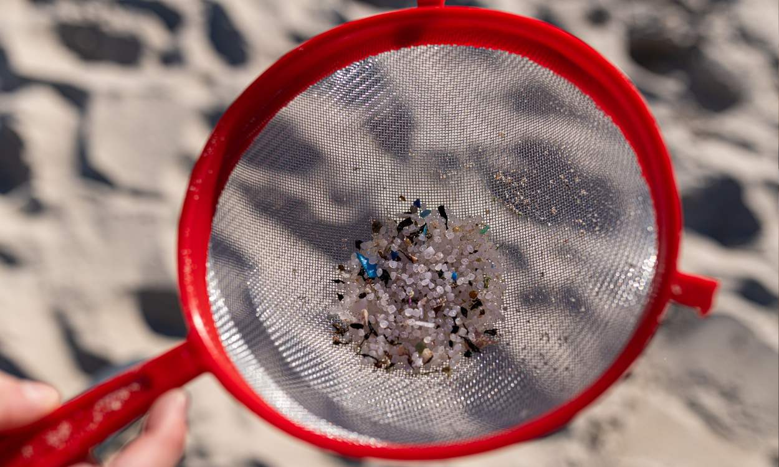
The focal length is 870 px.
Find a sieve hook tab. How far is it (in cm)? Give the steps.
Position in the image: (693, 291)
Edges: (670, 281), (713, 299)
Apparent span = sqrt((713 - 670)**2 + (299 - 281)**2) = 47 px
Actual span ~ 1.2 cm
Depth = focal length * actual span / apparent span = 870 * 1.2 / 47 = 22.2 cm
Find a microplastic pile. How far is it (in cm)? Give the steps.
Position in the image: (420, 292)
Edges: (334, 343), (492, 242)
Apparent span = sqrt((492 - 334)**2 + (343 - 242)**2) = 188 px
Actual span ~ 6.2 cm
Depth = focal length * actual span / apparent span = 870 * 6.2 / 188 = 28.7 cm
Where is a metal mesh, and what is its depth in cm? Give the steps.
Position in the image: (463, 170)
Edges: (211, 292), (647, 189)
Apparent span = sqrt((647 - 211)**2 + (292 - 189)**2) = 448 px
Actual span ~ 13.9 cm
Depth = focal length * actual span / apparent span = 870 * 13.9 / 448 = 27.0 cm
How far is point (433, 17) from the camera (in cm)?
24.3
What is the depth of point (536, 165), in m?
0.278
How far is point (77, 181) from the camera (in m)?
0.315
